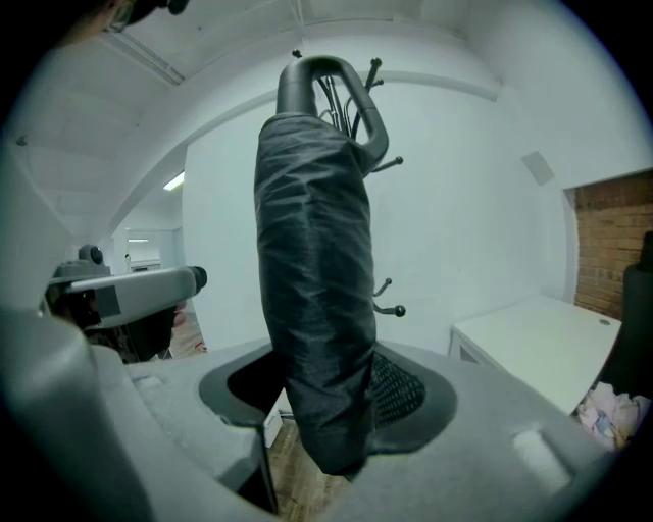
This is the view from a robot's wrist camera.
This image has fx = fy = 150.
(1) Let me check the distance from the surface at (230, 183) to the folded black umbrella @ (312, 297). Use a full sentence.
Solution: The real-world distance between the surface at (230, 183) and the folded black umbrella @ (312, 297) is approximately 1029 mm.
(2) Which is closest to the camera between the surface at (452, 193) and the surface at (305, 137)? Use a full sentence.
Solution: Between the surface at (452, 193) and the surface at (305, 137), the one closer to the camera is the surface at (305, 137).
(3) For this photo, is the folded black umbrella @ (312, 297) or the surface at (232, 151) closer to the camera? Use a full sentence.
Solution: Between the folded black umbrella @ (312, 297) and the surface at (232, 151), the one more in the foreground is the folded black umbrella @ (312, 297).
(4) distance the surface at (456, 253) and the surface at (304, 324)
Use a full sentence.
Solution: The distance from the surface at (456, 253) to the surface at (304, 324) is 836 mm.
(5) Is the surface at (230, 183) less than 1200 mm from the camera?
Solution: yes
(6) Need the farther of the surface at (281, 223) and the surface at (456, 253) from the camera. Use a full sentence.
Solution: When the surface at (281, 223) and the surface at (456, 253) are compared by camera distance, the farther is the surface at (456, 253).
